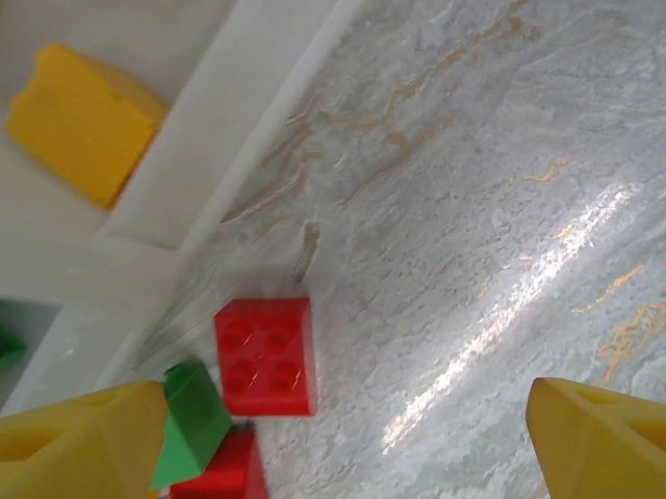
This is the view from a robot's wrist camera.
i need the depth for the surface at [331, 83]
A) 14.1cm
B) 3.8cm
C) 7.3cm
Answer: A
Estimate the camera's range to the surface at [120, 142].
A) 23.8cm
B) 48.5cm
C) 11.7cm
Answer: C
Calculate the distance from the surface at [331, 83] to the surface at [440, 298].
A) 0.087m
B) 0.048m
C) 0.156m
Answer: A
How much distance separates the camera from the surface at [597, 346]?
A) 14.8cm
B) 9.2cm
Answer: A
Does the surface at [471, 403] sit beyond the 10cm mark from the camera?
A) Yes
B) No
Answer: A
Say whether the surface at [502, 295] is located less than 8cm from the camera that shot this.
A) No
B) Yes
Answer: A
